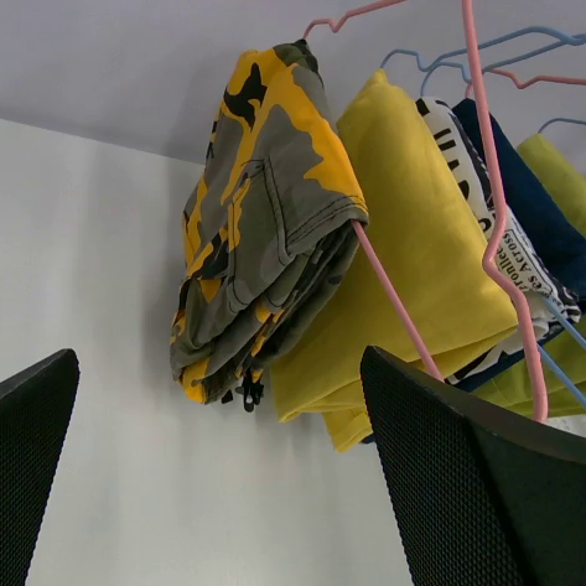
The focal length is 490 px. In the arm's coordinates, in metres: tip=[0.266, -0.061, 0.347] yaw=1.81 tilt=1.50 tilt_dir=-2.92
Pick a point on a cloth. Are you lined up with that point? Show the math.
Cloth: pixel (275, 201)
Where the gripper would land if lowered straight down: (92, 539)
Gap right in the picture ≈ 0.072 m
Gap up in the picture ≈ 0.186 m
Picture right, in the arm's axes = (cos(yaw), sin(yaw)) = (cos(1.81), sin(1.81)) = (-0.237, 0.972)
Picture up, in the arm's axes = (-sin(yaw), cos(yaw)) = (-0.972, -0.237)
Move = gap right × picture right + gap up × picture up = 0.072 × (-0.237, 0.972) + 0.186 × (-0.972, -0.237) = (-0.198, 0.026) m
New position = tip + move = (0.266, -0.061) + (-0.198, 0.026) = (0.068, -0.035) m
Length of the move = √((-0.198)² + 0.026²) = 0.200 m
Lined up (within 0.02 m)? 0.200 ≥ 0.02, so no
